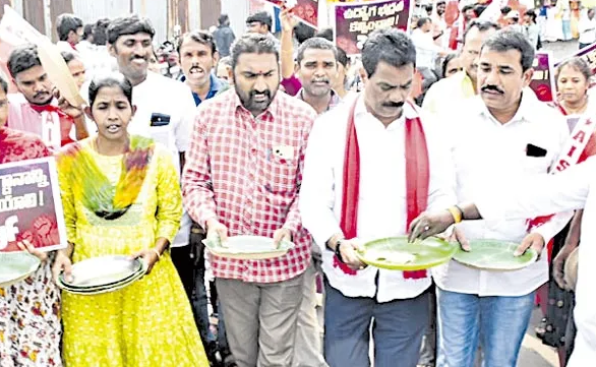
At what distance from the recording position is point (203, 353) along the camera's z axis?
135 inches

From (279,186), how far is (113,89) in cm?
86

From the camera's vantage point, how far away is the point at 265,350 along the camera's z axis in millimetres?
3371

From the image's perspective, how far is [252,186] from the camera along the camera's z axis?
3295 mm

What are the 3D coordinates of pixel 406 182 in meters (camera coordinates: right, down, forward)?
(0.46, 0.00, 3.04)

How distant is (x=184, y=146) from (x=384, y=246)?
1.55 m

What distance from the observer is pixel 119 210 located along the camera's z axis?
3241 millimetres

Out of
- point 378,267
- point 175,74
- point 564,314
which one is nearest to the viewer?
point 378,267

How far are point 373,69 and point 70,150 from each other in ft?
4.67

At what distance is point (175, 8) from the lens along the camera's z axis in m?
13.8

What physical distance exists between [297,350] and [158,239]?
4.29ft

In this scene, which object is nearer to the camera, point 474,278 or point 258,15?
point 474,278

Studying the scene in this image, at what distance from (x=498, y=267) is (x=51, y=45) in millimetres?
2483

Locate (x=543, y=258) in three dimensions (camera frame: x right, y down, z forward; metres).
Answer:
(1.12, 0.34, 3.23)

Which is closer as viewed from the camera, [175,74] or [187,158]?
[187,158]

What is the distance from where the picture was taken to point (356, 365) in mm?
3219

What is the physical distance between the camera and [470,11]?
11731 millimetres

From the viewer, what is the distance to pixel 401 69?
2926 millimetres

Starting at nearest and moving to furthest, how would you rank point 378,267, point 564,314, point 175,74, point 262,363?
1. point 378,267
2. point 262,363
3. point 564,314
4. point 175,74

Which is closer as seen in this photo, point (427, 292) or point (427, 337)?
point (427, 292)

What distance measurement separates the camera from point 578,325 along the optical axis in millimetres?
2512

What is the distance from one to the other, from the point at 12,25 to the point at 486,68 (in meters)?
2.74

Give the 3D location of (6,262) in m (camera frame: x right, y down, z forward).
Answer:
(-1.25, 0.34, 3.08)
